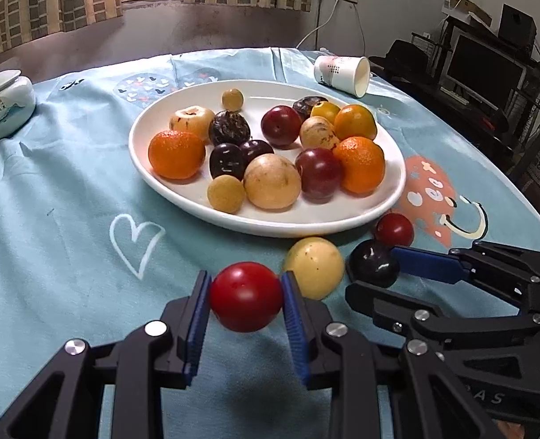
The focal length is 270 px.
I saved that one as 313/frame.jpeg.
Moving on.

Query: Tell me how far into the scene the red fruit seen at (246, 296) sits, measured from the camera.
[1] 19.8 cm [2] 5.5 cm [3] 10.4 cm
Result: [3] 10.4 cm
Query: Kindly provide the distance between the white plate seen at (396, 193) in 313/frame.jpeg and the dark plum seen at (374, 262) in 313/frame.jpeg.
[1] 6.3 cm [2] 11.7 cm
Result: [1] 6.3 cm
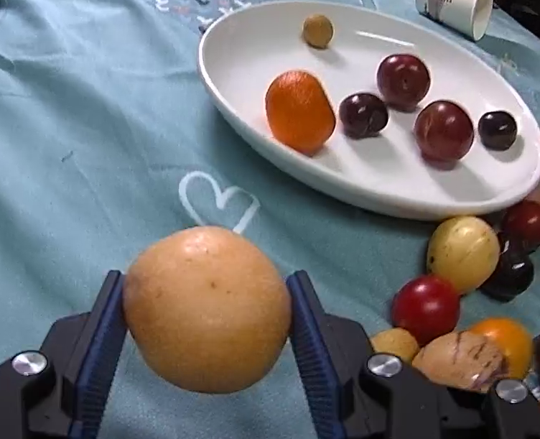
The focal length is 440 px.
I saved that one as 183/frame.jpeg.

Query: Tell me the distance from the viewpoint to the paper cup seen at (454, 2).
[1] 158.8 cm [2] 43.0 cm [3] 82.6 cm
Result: [2] 43.0 cm
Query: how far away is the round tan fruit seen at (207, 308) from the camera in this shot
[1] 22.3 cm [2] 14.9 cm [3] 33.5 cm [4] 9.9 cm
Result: [4] 9.9 cm
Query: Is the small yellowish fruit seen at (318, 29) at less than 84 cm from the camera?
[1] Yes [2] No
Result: [1] Yes
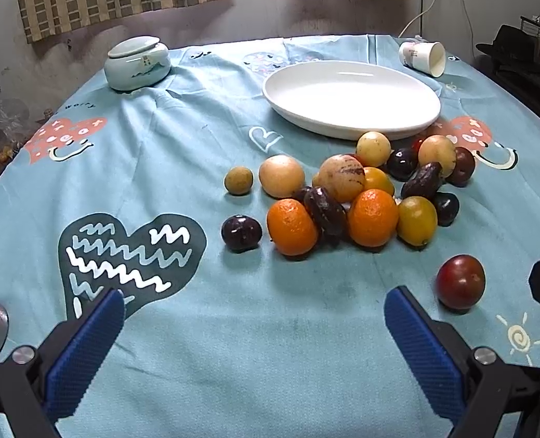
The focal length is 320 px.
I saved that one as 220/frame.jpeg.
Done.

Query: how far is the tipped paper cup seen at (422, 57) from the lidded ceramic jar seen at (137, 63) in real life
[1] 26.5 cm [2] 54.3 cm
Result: [2] 54.3 cm
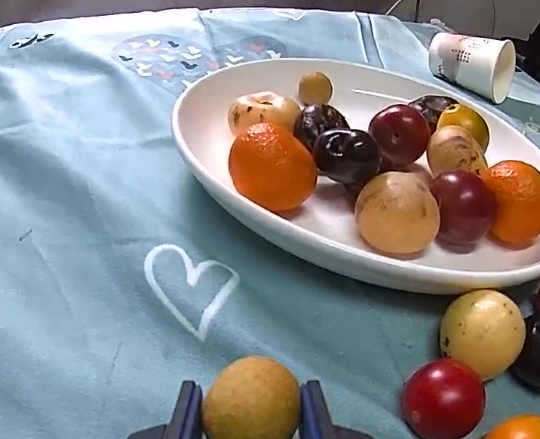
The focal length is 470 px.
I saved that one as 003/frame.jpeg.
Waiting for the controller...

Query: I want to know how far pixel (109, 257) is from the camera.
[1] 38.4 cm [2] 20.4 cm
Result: [2] 20.4 cm
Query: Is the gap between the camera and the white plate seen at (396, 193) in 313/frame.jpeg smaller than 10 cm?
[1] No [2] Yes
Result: [1] No
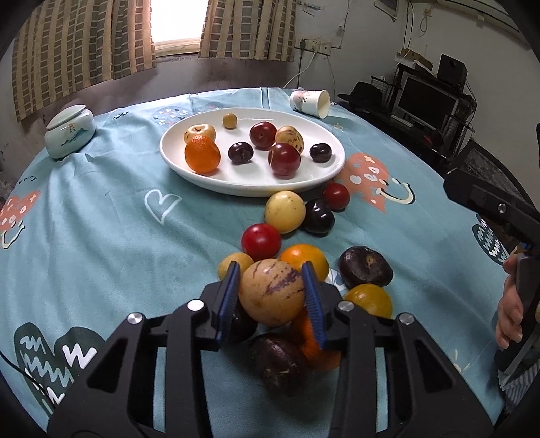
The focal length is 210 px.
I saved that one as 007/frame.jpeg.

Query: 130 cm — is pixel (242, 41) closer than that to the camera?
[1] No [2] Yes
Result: [2] Yes
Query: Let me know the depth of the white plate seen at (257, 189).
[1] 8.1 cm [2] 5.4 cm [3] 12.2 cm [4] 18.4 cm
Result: [4] 18.4 cm
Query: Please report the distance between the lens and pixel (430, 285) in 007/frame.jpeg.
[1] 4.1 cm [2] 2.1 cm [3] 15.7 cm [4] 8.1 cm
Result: [3] 15.7 cm
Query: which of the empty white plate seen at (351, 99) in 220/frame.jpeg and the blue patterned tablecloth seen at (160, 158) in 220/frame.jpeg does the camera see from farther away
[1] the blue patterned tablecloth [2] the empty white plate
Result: [2] the empty white plate
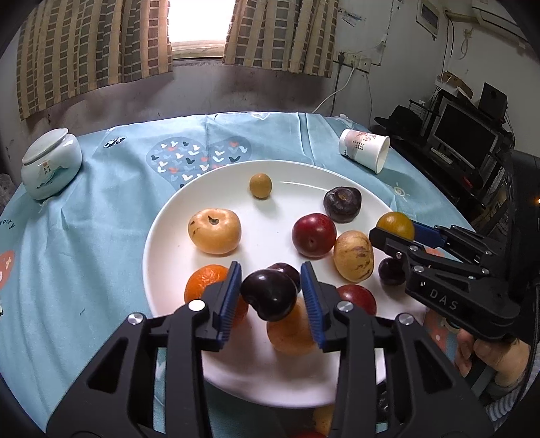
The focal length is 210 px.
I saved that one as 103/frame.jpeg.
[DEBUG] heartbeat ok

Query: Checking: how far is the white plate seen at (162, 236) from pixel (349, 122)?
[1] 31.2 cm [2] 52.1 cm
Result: [2] 52.1 cm
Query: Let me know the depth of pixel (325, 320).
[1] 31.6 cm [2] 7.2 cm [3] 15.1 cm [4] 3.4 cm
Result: [2] 7.2 cm
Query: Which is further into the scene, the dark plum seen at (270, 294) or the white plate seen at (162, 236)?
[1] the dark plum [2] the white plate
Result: [2] the white plate
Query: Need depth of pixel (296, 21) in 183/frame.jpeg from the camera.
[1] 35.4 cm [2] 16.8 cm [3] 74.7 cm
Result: [1] 35.4 cm
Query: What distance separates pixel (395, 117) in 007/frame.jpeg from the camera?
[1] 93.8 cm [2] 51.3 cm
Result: [1] 93.8 cm
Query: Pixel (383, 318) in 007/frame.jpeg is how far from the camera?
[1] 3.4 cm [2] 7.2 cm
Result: [2] 7.2 cm
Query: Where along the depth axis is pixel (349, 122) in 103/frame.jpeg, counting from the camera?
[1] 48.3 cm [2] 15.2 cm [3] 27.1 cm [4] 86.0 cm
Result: [1] 48.3 cm
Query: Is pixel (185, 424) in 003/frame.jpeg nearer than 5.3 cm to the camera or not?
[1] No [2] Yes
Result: [1] No
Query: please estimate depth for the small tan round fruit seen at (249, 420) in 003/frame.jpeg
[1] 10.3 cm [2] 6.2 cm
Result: [1] 10.3 cm
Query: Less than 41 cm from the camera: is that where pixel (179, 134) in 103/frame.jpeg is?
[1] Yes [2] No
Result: [1] Yes
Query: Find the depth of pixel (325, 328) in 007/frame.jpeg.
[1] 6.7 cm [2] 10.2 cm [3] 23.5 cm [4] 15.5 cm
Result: [1] 6.7 cm
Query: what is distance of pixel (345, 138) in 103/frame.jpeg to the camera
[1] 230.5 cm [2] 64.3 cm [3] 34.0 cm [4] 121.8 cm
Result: [3] 34.0 cm
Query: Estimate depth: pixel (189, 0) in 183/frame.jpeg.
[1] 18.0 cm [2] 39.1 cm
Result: [2] 39.1 cm
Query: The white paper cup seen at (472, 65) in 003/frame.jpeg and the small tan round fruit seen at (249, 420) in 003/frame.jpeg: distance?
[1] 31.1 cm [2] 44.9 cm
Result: [2] 44.9 cm
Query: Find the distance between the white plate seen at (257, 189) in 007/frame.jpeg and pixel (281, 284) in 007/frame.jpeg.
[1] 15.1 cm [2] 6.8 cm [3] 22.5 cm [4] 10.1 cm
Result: [4] 10.1 cm
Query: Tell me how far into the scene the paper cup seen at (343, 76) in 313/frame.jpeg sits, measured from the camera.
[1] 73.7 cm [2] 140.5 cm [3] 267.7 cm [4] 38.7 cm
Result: [4] 38.7 cm
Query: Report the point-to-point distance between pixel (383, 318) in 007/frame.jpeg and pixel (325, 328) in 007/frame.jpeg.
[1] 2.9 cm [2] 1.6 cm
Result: [1] 2.9 cm
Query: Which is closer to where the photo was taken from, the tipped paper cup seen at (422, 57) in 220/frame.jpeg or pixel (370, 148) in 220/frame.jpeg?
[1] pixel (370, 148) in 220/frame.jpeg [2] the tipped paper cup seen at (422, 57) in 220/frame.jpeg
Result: [1] pixel (370, 148) in 220/frame.jpeg
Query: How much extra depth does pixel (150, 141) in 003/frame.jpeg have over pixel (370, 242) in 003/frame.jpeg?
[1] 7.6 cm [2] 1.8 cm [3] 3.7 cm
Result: [1] 7.6 cm
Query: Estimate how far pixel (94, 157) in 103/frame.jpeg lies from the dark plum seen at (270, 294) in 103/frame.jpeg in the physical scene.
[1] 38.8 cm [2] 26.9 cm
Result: [1] 38.8 cm
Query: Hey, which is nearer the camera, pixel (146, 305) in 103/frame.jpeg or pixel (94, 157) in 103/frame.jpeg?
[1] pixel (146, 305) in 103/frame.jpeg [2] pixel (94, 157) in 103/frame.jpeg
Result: [1] pixel (146, 305) in 103/frame.jpeg
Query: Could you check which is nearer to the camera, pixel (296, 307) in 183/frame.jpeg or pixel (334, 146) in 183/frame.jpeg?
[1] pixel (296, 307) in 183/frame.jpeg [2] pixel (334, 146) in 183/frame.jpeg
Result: [1] pixel (296, 307) in 183/frame.jpeg
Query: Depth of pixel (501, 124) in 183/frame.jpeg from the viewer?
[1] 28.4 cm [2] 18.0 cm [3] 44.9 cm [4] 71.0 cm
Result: [1] 28.4 cm
